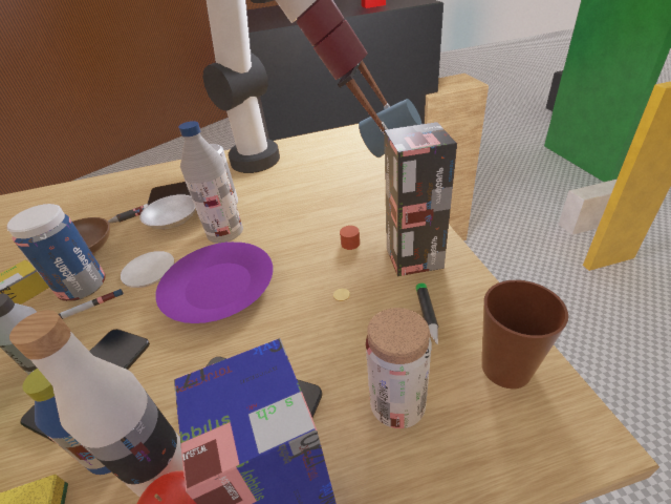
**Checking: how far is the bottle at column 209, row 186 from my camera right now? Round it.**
~25 in

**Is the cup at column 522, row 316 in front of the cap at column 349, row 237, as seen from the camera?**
yes

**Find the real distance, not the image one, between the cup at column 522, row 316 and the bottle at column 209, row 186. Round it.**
~20 in

